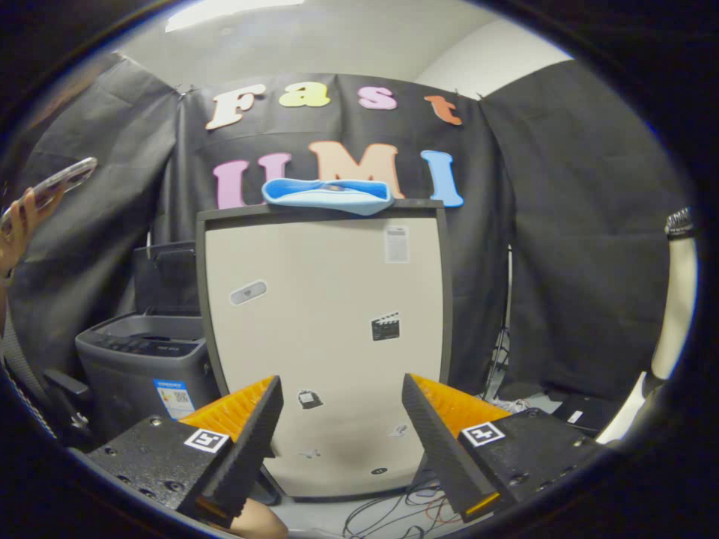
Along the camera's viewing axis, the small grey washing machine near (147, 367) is 9.2 in out.
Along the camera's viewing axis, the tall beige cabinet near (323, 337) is 12.2 in out.
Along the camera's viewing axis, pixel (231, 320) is 11.2 in out.
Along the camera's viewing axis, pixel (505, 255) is 37.7 in out.
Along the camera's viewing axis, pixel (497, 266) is 36.8 in out.
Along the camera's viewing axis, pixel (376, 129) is 31.6 in out.
